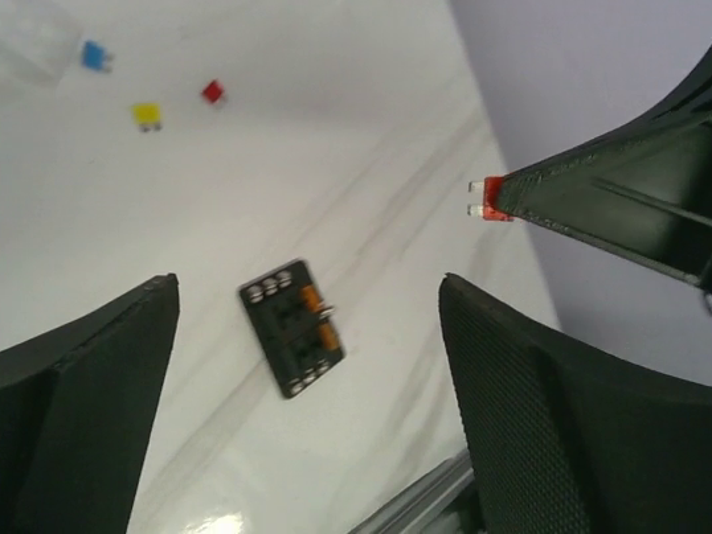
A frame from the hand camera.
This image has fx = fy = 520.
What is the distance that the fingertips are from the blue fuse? 0.269 m
